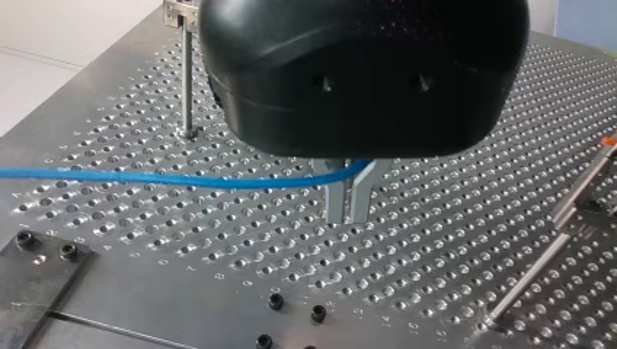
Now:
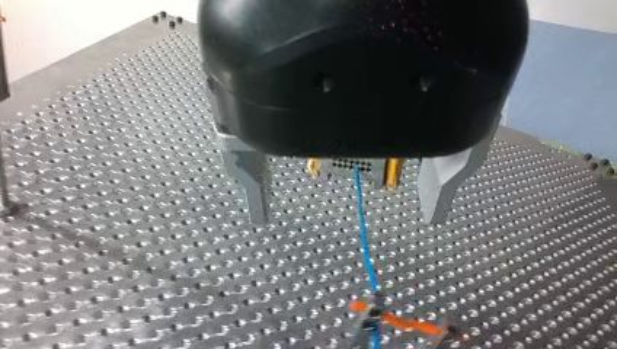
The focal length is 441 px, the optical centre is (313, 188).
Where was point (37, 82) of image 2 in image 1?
[155, 25]
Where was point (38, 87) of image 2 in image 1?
[159, 30]
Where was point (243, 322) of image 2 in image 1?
[404, 208]
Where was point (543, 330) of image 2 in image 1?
out of view
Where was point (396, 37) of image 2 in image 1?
on the gripper
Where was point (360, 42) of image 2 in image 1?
on the gripper
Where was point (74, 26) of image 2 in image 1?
out of view
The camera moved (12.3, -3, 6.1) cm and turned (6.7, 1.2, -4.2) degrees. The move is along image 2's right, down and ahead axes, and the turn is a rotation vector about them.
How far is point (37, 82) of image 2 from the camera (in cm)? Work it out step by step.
In image 1: (155, 25)
Lens distortion: small
Without the rotation = (155, 25) rotated by (-6.7, -1.2, 4.2) degrees = (161, 69)
Disparity in x = 161 - 37 = 124 px
Pixels from centre = 161 - 313 = -152 px
Depth = (focal length * move right - pixels from centre * move ahead) / disparity = (441 * 12.3 - (-152) * 6.1) / 124 = (5424.3 - (-927.2)) / 124 = 6351.5 / 124 = 51.2 cm
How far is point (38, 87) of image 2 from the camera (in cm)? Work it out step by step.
In image 1: (159, 30)
Lens distortion: small
Without the rotation = (159, 30) rotated by (-6.7, -1.2, 4.2) degrees = (164, 74)
Disparity in x = 164 - 38 = 126 px
Pixels from centre = 164 - 313 = -149 px
Depth = (focal length * move right - pixels from centre * move ahead) / disparity = (441 * 12.3 - (-149) * 6.1) / 126 = (5424.3 - (-908.9)) / 126 = 6333.2 / 126 = 50.3 cm
